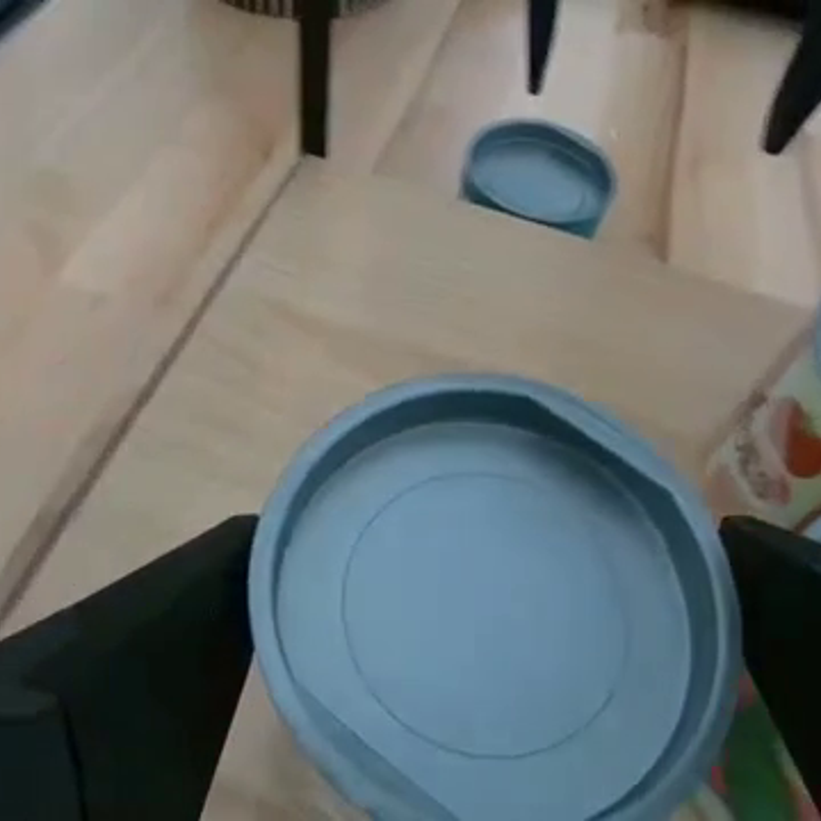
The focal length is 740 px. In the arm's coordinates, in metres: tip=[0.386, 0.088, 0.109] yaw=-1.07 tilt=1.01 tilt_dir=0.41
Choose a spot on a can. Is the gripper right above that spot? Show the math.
Can: pixel (496, 623)
Going straight down, the gripper lands at: (505, 539)
Error right in the picture ≈ -0.003 m
Error up in the picture ≈ -0.014 m
Picture right, in the arm's axes = (cos(yaw), sin(yaw)) = (cos(-1.07), sin(-1.07)) = (0.480, -0.877)
Picture up, in the arm's axes = (-sin(yaw), cos(yaw)) = (0.877, 0.480)
Move = error right * picture right + error up * picture up = -0.003 * (0.480, -0.877) + (-0.014) * (0.877, 0.480) = (-0.014, -0.004) m
Target = tip + move = (0.386, 0.088) + (-0.014, -0.004) = (0.372, 0.084) m
Distance to move = sqrt((-0.014)^2 + (-0.004)^2) = 0.015 m
Lined up (within 0.02 m)? 0.015 < 0.02, so yes
